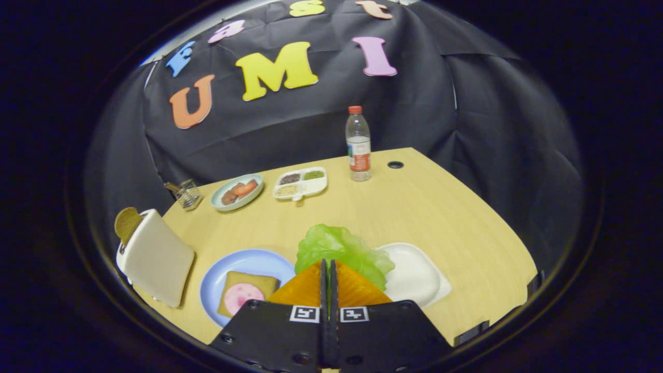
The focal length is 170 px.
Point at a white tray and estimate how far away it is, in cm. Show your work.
Position in the image: (309, 187)
Opposite edges: (273, 189), (327, 180)
Apparent span = √((327 - 273)² + (189 - 180)²) = 55 px
Actual span ≈ 16.6 cm
Distance from the camera = focal length · actual span / apparent span = 170 · 16.6 / 55 = 51.3 cm
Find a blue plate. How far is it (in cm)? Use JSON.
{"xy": [261, 262], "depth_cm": 24.8}
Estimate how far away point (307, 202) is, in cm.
43.2
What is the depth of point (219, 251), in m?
0.291
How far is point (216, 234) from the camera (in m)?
0.345
